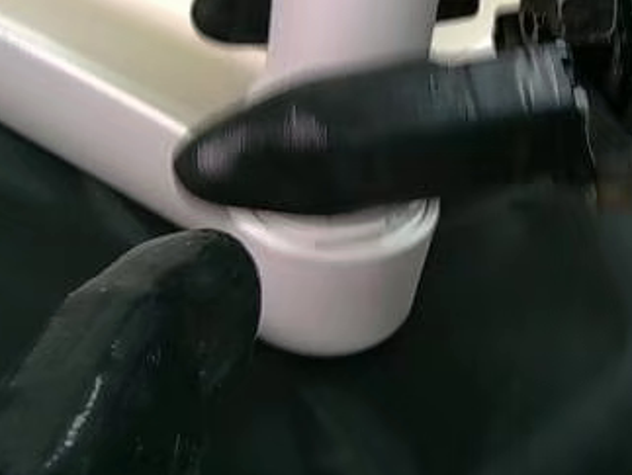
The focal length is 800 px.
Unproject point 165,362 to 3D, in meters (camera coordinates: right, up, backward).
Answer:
(-0.013, -0.011, -0.075)

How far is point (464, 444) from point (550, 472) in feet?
0.070

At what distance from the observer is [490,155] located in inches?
5.12

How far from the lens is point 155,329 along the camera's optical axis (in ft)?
0.243

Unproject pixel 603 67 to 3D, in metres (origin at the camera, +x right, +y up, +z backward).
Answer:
(0.052, 0.031, -0.136)

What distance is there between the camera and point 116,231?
0.684ft

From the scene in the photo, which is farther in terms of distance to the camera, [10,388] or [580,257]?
[580,257]

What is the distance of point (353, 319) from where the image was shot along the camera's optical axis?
185mm

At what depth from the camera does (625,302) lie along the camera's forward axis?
22.4cm

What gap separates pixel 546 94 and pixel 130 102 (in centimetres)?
11.7

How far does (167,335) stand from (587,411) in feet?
0.477

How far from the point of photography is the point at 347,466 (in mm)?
167

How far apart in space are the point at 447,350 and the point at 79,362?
0.138 meters

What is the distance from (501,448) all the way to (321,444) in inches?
1.63

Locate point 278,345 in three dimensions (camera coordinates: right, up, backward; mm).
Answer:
(-8, -25, -189)

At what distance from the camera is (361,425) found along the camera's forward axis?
175mm

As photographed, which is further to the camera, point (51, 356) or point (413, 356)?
point (413, 356)

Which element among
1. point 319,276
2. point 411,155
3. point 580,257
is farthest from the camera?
point 580,257

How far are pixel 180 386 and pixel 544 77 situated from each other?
83 millimetres

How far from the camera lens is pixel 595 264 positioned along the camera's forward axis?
23.4 cm

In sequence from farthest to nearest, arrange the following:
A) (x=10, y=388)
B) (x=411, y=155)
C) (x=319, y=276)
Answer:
(x=319, y=276)
(x=411, y=155)
(x=10, y=388)

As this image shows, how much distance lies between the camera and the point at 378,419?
177 millimetres

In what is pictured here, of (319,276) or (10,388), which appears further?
(319,276)
